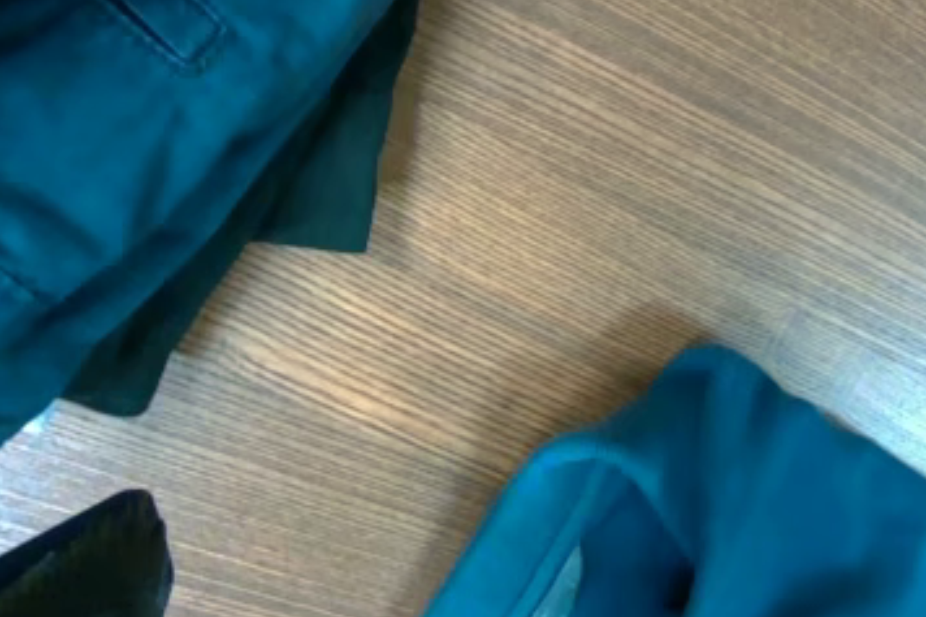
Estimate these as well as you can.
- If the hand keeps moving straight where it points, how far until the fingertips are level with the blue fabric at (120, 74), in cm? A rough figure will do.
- 9 cm
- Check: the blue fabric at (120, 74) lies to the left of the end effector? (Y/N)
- Y
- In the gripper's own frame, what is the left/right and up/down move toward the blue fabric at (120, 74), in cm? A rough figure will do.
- left 9 cm, then up 3 cm
